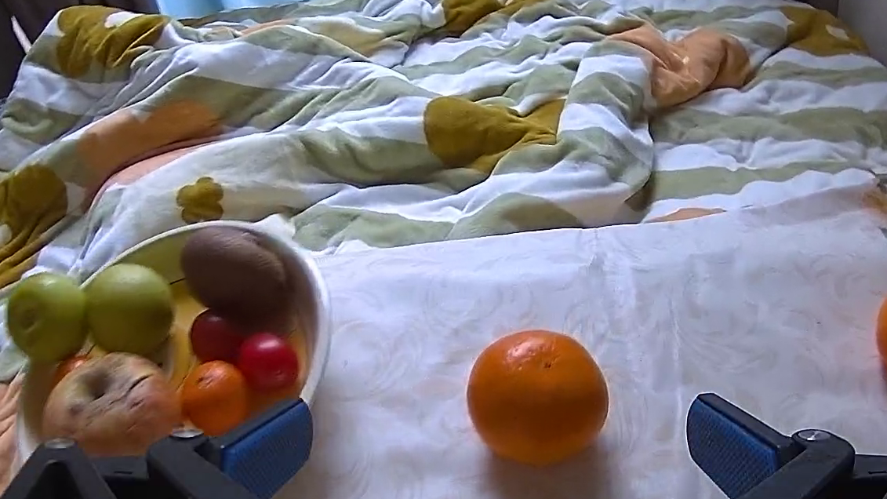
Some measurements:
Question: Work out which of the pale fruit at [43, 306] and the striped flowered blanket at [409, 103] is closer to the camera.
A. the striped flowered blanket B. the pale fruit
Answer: B

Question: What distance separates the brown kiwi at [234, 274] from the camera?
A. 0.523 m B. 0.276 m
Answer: B

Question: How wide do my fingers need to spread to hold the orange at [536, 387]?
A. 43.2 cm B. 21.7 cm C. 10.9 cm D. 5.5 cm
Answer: D

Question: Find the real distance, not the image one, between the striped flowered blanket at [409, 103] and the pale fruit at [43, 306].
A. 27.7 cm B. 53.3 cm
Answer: B

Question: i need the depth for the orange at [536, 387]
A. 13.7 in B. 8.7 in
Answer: B

